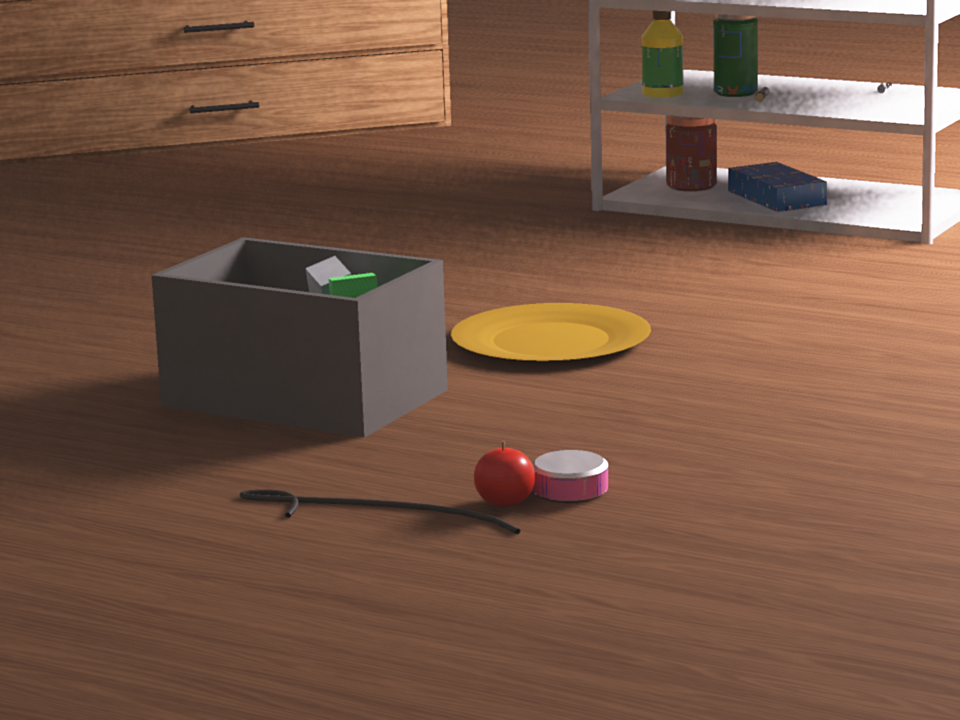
the plate seen at (551, 331) z distance from camera ... 11 feet.
the can seen at (570, 476) z distance from camera ... 9 feet.
the spot at (601, 375) z distance from camera ... 10 feet.
the spot at (335, 337) z distance from camera ... 10 feet.
the spot at (426, 281) z distance from camera ... 10 feet.
